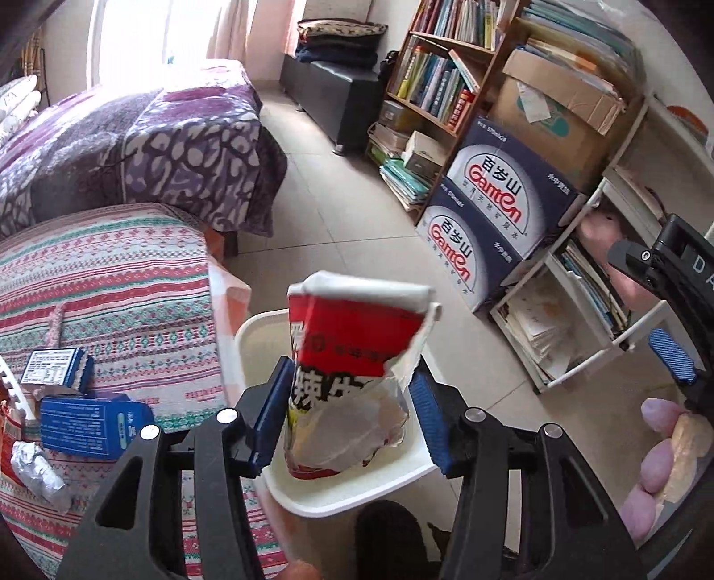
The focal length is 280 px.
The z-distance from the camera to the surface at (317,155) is 110 cm.
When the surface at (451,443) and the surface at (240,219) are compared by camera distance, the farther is the surface at (240,219).
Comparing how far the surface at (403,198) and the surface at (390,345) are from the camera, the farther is the surface at (403,198).
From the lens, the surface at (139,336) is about 23 cm away.
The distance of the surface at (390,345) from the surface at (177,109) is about 67 cm.
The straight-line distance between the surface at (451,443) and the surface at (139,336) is 30 cm.
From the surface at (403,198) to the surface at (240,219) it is 60 cm.
